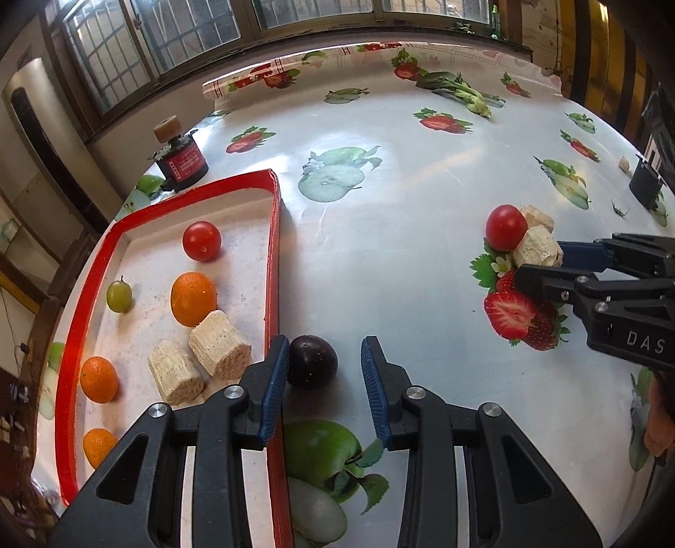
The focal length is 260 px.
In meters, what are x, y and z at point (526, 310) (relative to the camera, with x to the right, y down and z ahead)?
(0.128, 0.021, 0.127)

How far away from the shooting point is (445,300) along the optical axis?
0.470ft

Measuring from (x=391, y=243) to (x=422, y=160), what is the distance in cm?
11.5

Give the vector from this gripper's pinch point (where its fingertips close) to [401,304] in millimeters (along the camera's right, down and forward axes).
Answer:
(46, -18, 17)

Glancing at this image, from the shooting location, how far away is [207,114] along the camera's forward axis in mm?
1118

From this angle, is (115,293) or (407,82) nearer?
(115,293)

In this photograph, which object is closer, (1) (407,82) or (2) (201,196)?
(2) (201,196)

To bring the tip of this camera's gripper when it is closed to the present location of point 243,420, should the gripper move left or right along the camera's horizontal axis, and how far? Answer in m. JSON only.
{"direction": "left", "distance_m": 0.024}

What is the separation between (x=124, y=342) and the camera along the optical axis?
0.540 ft

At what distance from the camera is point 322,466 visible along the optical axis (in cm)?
10.5

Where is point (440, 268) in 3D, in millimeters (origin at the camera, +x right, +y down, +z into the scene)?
(74, -5, 156)

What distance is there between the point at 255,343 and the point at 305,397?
4.4cm

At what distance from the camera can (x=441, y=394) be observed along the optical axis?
0.376 ft

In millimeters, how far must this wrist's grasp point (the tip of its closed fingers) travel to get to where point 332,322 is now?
22

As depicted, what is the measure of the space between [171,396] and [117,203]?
1959 millimetres

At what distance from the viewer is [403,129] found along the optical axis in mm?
265

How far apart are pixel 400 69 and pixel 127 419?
2.178 ft

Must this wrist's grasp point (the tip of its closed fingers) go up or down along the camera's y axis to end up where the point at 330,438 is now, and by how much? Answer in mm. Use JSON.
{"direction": "down", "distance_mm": 47}

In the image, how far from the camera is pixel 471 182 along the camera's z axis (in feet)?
0.64

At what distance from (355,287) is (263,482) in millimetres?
127

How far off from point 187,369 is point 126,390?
8.3 centimetres

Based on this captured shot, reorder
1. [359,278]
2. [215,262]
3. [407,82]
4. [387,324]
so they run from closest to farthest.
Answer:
[387,324] < [359,278] < [215,262] < [407,82]

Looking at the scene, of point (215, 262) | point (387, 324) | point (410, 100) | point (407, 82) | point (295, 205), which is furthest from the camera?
point (407, 82)

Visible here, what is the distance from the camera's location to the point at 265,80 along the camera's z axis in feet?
1.38

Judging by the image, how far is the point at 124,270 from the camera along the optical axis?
0.22 m

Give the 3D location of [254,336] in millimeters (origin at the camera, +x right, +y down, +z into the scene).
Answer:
(-43, 36, 151)

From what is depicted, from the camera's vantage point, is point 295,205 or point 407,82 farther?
point 407,82
